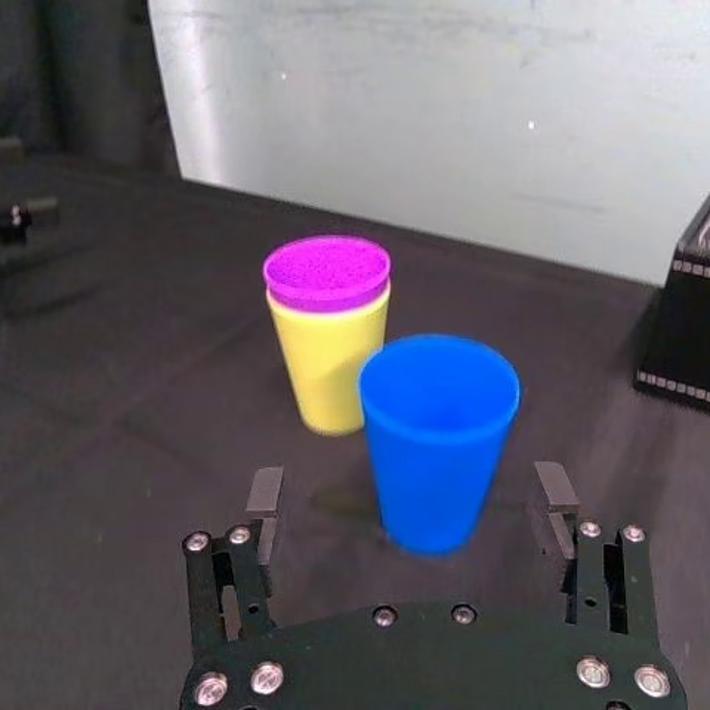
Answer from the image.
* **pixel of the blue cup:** x=440, y=440
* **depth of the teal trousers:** Can't see any teal trousers.
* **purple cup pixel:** x=326, y=272
